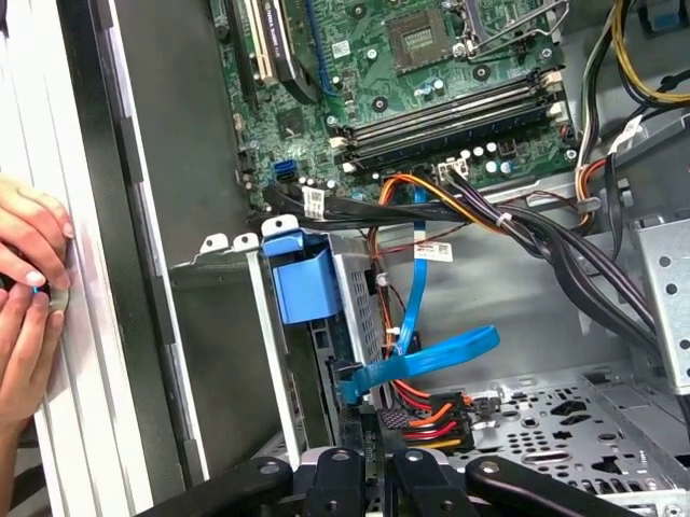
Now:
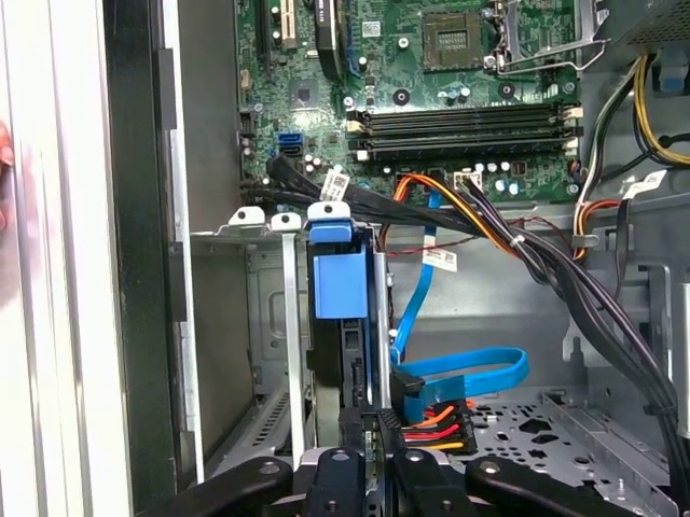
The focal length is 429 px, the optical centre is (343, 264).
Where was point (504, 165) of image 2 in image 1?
[490, 146]
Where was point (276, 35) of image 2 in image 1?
[256, 76]
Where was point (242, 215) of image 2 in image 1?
[209, 243]
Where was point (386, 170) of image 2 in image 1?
[375, 176]
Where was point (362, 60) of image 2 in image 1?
[335, 80]
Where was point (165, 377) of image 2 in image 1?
[162, 393]
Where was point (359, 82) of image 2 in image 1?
[338, 100]
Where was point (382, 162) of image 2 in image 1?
[371, 169]
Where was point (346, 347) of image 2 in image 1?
[318, 347]
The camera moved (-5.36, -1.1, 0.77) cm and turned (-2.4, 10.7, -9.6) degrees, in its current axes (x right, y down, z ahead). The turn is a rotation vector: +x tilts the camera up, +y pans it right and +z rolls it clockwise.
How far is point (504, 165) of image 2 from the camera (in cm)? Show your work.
In image 1: (490, 146)
Lens distortion: small
Without the rotation = (490, 146) rotated by (2.4, -10.7, 9.6) degrees = (424, 151)
Parallax in x = 424 - 504 = -80 px
Pixels from centre = 424 - 343 = 81 px
Depth = (focal length * move right - pixels from centre * move ahead) / parallax = (429 * (-5.36) - 81 * 0.77) / (-80) = (-2299.44 - 62.37) / (-80) = -2361.81 / (-80) = 29.5 cm
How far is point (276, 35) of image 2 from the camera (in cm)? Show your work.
In image 1: (256, 76)
Lens distortion: small
Without the rotation = (256, 76) rotated by (2.4, -10.7, 9.6) degrees = (203, 24)
Parallax in x = 203 - 276 = -73 px
Pixels from centre = 203 - 343 = -140 px
Depth = (focal length * move right - pixels from centre * move ahead) / parallax = (429 * (-5.36) - (-140) * 0.77) / (-73) = (-2299.44 - (-107.8)) / (-73) = -2191.64 / (-73) = 30.0 cm
